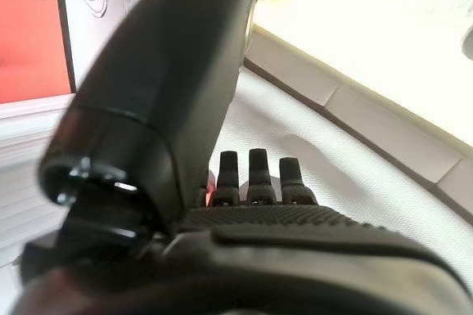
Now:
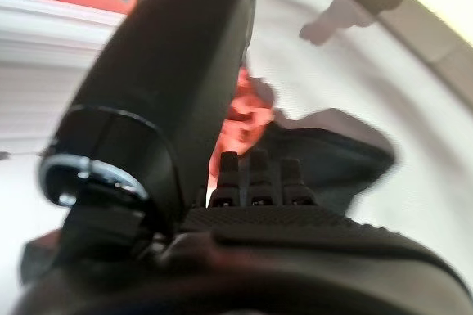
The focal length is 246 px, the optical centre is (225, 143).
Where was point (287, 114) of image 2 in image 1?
hidden
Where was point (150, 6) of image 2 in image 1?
on the gripper
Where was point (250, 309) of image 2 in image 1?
on the gripper
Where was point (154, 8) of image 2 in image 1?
on the gripper
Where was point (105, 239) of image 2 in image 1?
on the gripper
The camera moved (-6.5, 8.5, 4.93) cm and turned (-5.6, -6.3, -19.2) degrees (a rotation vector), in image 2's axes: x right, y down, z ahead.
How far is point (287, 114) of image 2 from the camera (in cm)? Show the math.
In image 1: hidden, so can't triangulate
Estimated depth ≈ 38.4 cm
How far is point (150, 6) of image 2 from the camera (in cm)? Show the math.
In image 1: it moves with the camera, so can't triangulate
Estimated depth ≈ 6.7 cm
